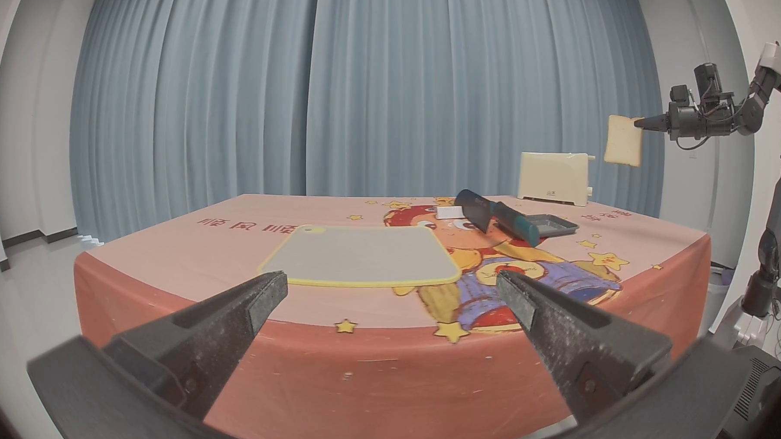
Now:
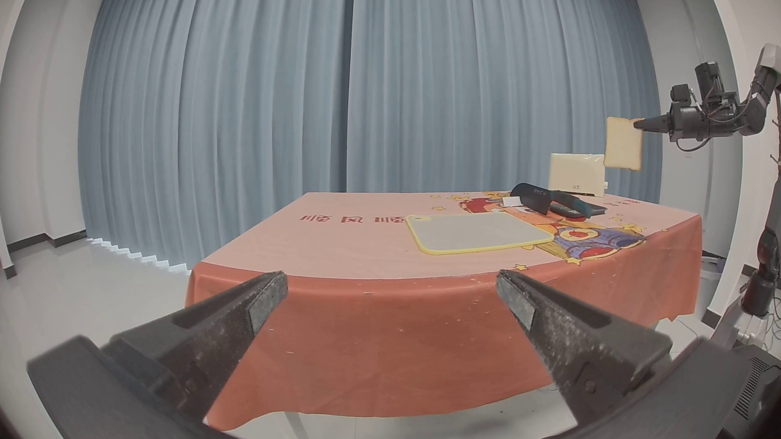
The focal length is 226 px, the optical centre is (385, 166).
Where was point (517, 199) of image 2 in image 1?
[458, 209]
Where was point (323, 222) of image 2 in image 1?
[215, 226]
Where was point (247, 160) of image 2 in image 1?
[213, 160]
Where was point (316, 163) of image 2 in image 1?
[277, 164]
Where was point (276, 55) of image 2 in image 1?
[241, 54]
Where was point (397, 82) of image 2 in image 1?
[362, 78]
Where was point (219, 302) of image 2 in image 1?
on the gripper
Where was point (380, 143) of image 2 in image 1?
[342, 142]
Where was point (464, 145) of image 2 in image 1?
[435, 145]
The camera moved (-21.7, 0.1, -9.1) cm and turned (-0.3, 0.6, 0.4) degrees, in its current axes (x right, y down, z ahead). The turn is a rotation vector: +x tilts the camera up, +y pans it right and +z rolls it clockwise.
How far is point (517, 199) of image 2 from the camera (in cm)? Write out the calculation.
Same point in image 1: (458, 209)
Lens distortion: too large to triangulate
Depth by eye ≈ 59.0 cm
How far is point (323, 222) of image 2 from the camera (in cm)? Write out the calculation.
Same point in image 1: (215, 226)
Lens distortion: too large to triangulate
Depth by eye ≈ 46.8 cm
